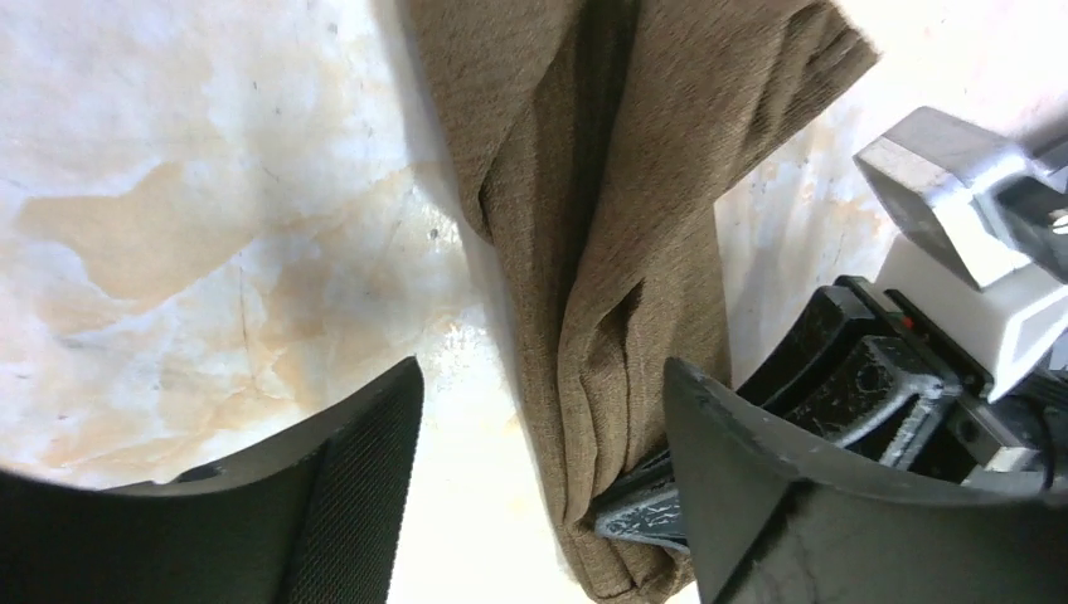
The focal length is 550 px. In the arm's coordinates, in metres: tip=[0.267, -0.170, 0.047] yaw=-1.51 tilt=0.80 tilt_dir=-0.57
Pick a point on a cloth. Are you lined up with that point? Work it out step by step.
Cloth: pixel (617, 101)
Where the gripper would land if it went straight down: (489, 339)
Gap right in the picture: about 0.033 m
Gap up in the picture: about 0.073 m
Picture right, in the arm's axes = (cos(yaw), sin(yaw)) = (cos(-1.51), sin(-1.51)) = (0.061, -0.998)
Picture up, in the arm's axes = (-sin(yaw), cos(yaw)) = (0.998, 0.061)
Move = gap right * picture right + gap up * picture up = 0.033 * (0.061, -0.998) + 0.073 * (0.998, 0.061) = (0.075, -0.028) m
New position = tip + move = (0.267, -0.170) + (0.075, -0.028) = (0.342, -0.198) m
Length of the move = sqrt(0.075^2 + (-0.028)^2) = 0.080 m
Lined up (within 0.02 m)? 0.080 >= 0.02, so no
